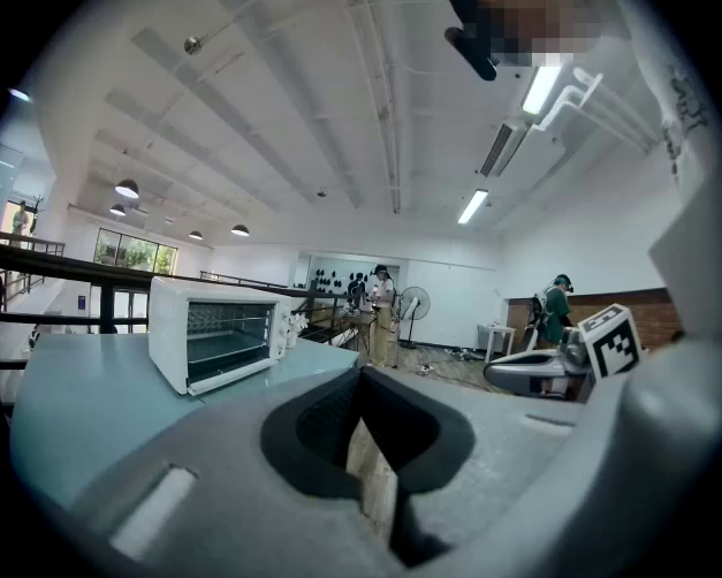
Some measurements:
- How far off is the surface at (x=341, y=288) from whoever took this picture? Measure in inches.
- 248.3 in
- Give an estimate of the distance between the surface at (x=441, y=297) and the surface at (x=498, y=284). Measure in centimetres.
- 160.1 cm
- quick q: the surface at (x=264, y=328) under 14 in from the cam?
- no
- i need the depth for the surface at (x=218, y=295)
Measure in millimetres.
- 361 mm
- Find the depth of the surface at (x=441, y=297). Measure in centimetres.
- 416.1 cm
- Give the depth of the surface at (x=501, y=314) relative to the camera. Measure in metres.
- 3.668 m
